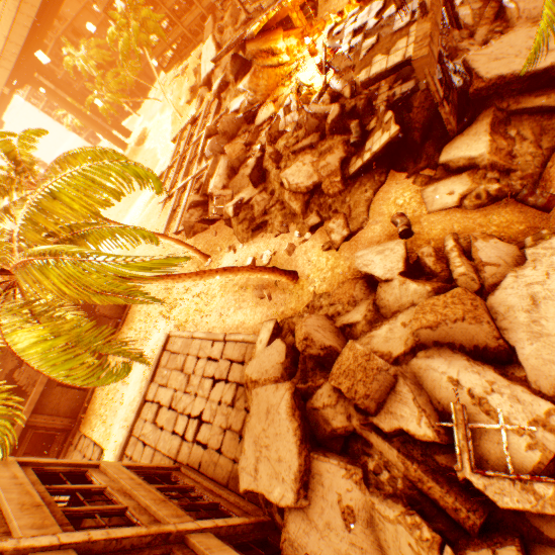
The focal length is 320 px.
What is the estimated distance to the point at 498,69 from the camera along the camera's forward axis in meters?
9.12

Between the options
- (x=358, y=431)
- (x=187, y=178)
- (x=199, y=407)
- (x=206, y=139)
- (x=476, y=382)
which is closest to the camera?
(x=476, y=382)

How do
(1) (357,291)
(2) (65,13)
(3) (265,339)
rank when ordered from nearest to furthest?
(1) (357,291) → (3) (265,339) → (2) (65,13)

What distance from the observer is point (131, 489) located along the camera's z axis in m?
9.32

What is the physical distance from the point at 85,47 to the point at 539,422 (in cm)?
7131

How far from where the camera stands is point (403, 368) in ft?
24.3

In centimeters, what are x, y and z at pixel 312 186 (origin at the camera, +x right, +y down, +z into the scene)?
(159, -403, 1406)

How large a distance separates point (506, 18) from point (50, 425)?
3070 centimetres

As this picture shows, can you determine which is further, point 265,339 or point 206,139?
point 206,139

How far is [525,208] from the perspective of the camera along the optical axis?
30.4ft

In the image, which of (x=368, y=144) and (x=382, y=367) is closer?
(x=382, y=367)

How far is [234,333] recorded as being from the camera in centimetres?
1489

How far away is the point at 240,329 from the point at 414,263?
820 cm

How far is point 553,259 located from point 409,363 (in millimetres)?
4368

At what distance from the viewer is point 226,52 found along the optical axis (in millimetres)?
22190

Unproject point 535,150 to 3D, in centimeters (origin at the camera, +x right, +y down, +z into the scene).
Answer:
(774, -383, 921)

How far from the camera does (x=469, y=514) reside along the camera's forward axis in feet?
19.1

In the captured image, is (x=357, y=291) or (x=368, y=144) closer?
(x=357, y=291)

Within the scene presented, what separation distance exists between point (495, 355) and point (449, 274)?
103 inches

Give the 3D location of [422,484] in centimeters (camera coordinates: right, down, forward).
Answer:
(292, 415, 653)

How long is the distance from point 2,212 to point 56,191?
35.0ft

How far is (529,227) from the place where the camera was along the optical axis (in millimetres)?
9035

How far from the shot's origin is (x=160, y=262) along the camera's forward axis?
6.95 meters
